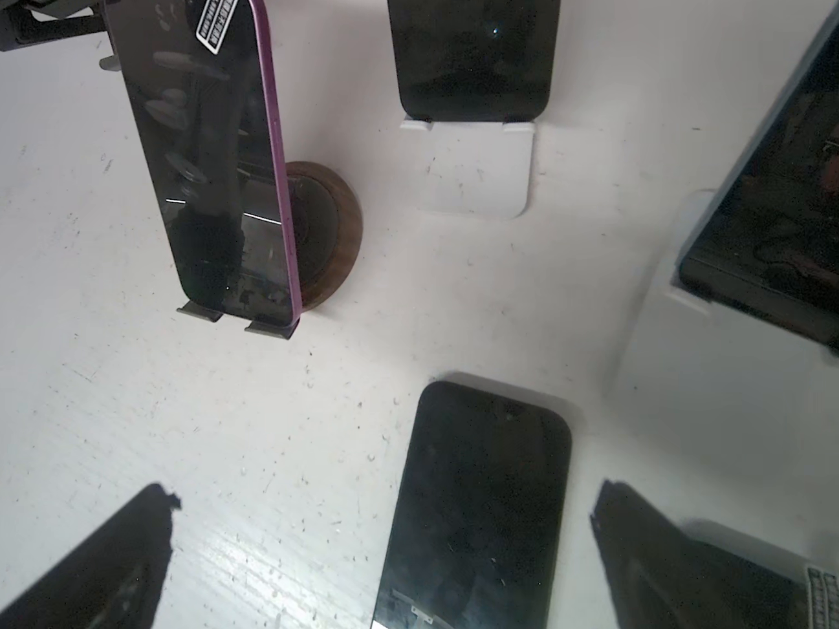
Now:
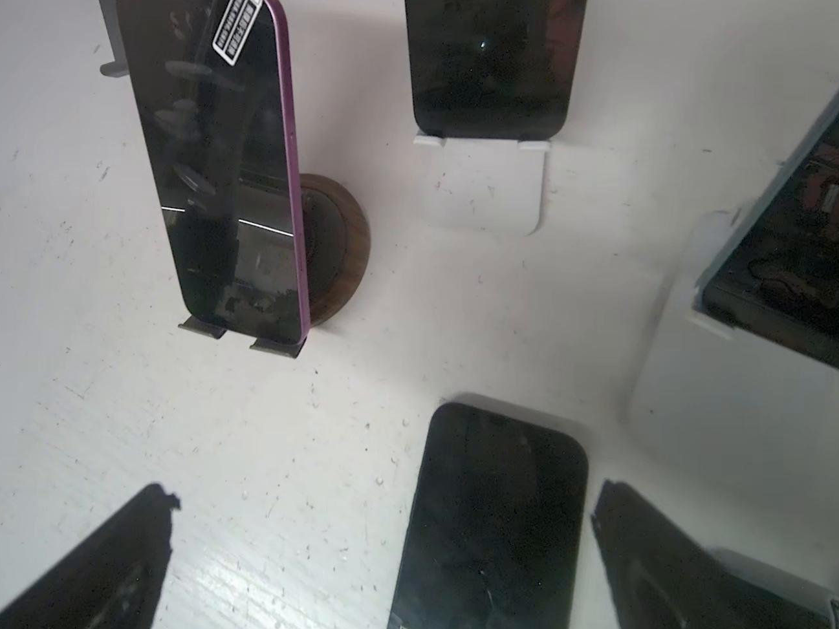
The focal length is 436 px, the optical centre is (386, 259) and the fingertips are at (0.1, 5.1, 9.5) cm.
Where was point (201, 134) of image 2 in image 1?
[190, 123]
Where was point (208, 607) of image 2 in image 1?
[210, 577]
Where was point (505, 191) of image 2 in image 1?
[493, 173]
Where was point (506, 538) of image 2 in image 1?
[490, 509]
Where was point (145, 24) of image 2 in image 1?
[132, 16]
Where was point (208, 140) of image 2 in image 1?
[198, 129]
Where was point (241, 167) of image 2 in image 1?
[238, 159]
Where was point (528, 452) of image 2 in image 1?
[514, 427]
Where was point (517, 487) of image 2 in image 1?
[502, 460]
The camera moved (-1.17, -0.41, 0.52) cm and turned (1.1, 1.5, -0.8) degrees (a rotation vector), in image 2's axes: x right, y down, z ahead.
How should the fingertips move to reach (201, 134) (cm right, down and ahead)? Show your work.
Same point in image 1: (190, 123)
Lens distortion: small
Without the rotation = (190, 123) rotated by (-1.1, -1.5, 0.8) degrees = (179, 128)
Parallax in x = 179 − 201 = -22 px
Pixels from centre = 179 − 386 = -207 px
Depth = (focal length × move right − pixels from centre × move ahead) ÷ parallax = (436 × (-1.17) − (-207) × 0.52) ÷ (-22) = (-510.12 − (-107.64)) ÷ (-22) = -402.48 ÷ (-22) = 18.3 cm
Right of the camera ≈ -7.8 cm
Down from the camera ≈ -4.9 cm
Offset = (right, down, depth) − fingertips = (-7.8, -4.9, 18.3) − (0.1, 5.1, 9.5) = (-7.9, -10.0, 8.8) cm
Between the fingers? no
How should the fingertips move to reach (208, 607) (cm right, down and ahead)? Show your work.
Same point in image 1: (210, 577)
Lens distortion: small
Without the rotation = (210, 577) rotated by (-1.1, -1.5, 0.8) degrees = (189, 591)
Parallax in x = 189 − 208 = -19 px
Pixels from centre = 189 − 386 = -197 px
Depth = (focal length × move right − pixels from centre × move ahead) ÷ parallax = (436 × (-1.17) − (-197) × 0.52) ÷ (-19) = (-510.12 − (-102.44)) ÷ (-19) = -407.68 ÷ (-19) = 21.5 cm
Right of the camera ≈ -8.8 cm
Down from the camera ≈ 16.1 cm
Offset = (right, down, depth) − fingertips = (-8.8, 16.1, 21.5) − (0.1, 5.1, 9.5) = (-8.9, 11.0, 12.0) cm
Between the fingers? no
